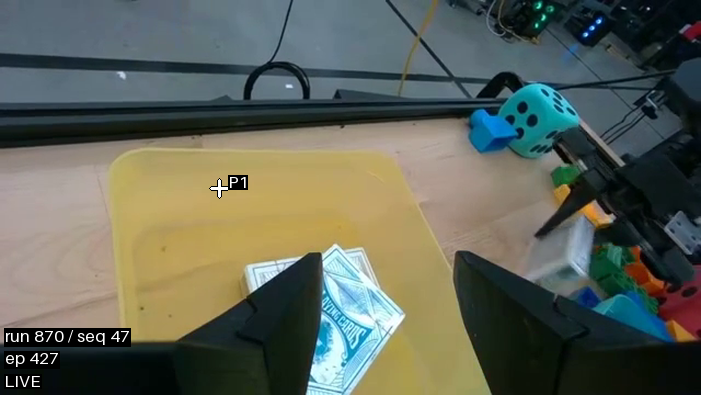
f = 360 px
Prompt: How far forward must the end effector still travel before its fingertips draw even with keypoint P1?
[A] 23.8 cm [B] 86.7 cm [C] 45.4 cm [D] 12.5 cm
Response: D

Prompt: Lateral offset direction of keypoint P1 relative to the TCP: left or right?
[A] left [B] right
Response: A

